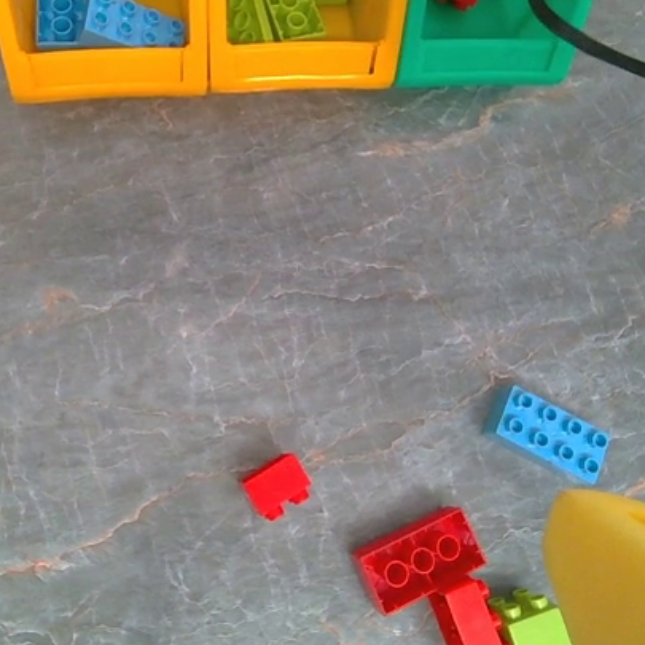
Operator: To be centred horizontally in the shot, must the blue brick at column 540, row 430 move to the right or to the left?
Robot: Left.
Operator: Is the blue brick at column 540, row 430 more than 0.7 in wide from edge to edge? Yes or no?
Robot: Yes.
